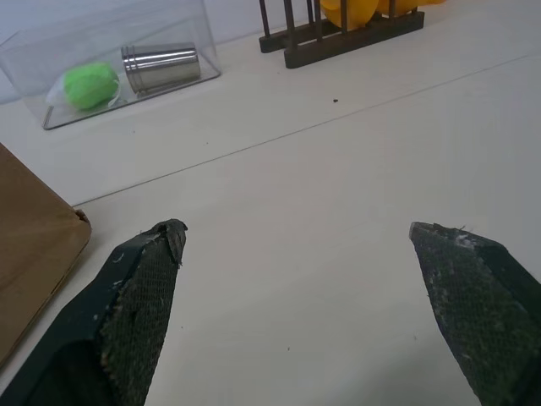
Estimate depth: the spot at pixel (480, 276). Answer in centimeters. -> about 7.0 cm
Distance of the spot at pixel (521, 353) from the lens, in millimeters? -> about 60 mm
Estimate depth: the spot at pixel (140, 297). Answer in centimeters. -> about 7.1 cm
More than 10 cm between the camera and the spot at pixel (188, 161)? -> yes
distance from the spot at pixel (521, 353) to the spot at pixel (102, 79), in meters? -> about 0.439 m
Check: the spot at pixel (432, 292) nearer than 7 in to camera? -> yes
